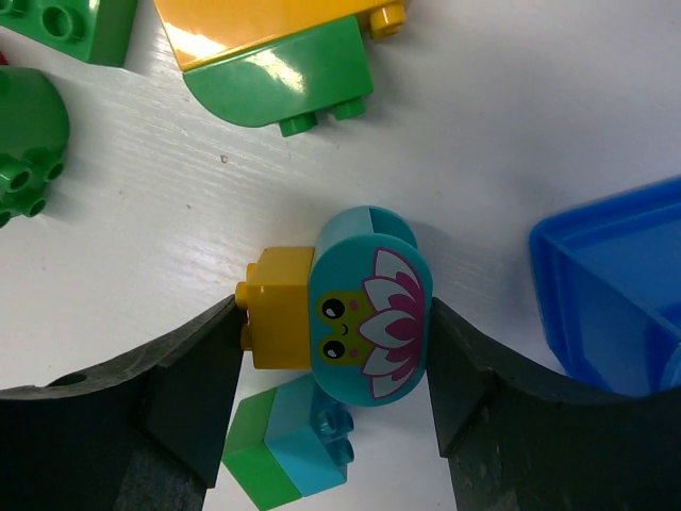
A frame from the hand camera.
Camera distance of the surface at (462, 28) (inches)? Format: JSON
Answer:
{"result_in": 5.2}
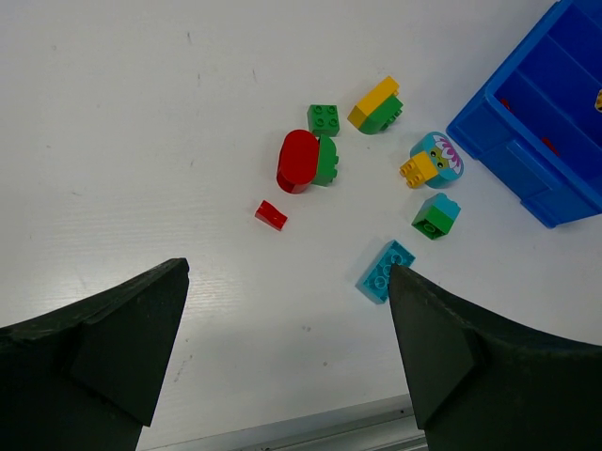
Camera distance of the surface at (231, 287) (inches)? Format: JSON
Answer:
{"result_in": 14.7}
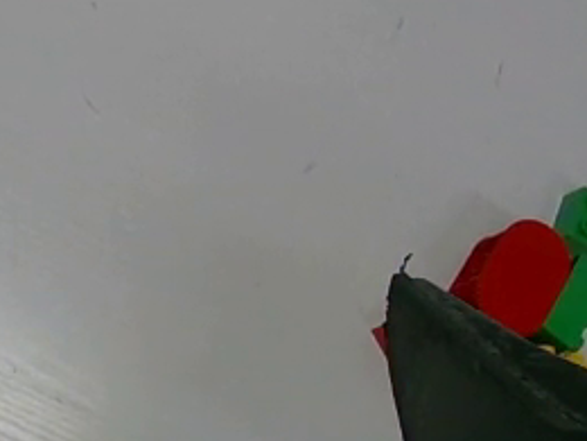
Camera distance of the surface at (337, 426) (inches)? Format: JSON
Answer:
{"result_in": 16.9}
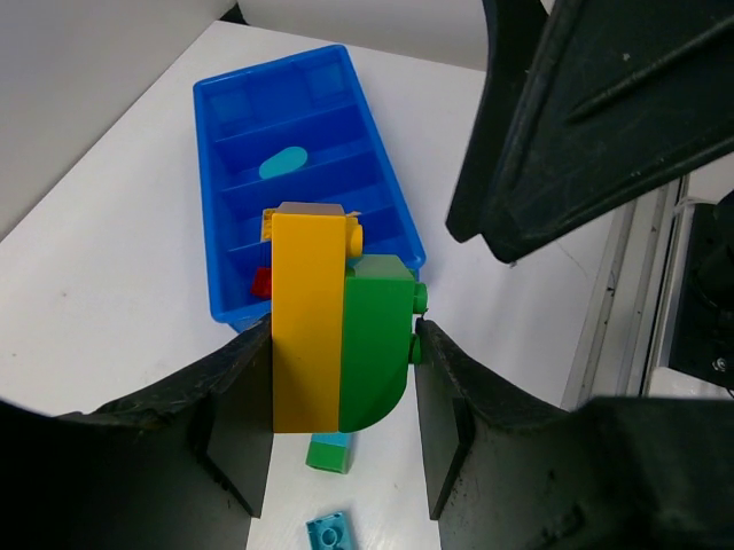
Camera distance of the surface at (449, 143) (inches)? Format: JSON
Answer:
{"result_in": 22.7}
